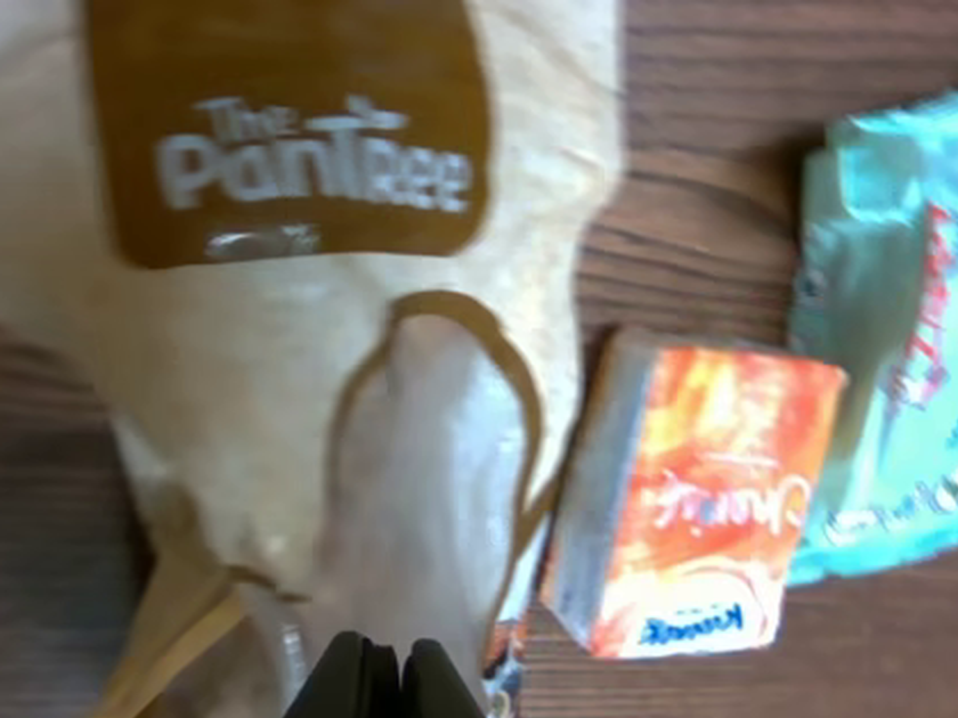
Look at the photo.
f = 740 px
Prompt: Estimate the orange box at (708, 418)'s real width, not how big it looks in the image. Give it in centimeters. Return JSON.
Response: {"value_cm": 5.5}

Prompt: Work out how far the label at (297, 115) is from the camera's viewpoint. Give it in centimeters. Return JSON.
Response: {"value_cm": 14.4}

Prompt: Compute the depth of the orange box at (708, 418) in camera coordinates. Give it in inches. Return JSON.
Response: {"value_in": 6.3}

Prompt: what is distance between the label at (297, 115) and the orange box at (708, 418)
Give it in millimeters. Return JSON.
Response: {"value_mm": 107}

